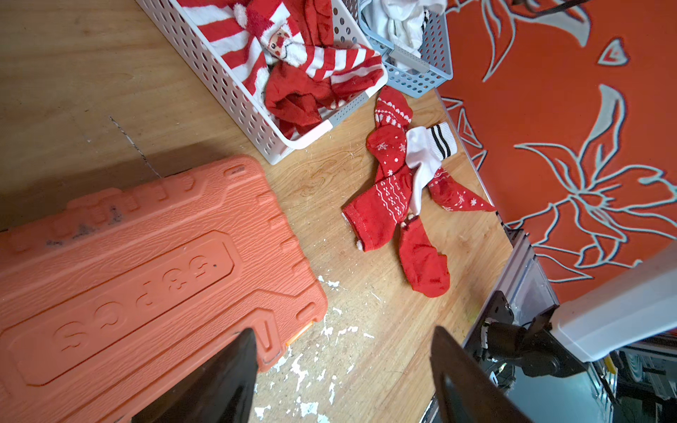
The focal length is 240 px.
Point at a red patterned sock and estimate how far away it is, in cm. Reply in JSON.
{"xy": [424, 263], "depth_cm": 40.5}
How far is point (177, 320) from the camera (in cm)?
19.3
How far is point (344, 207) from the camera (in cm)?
36.4
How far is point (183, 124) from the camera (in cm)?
27.5
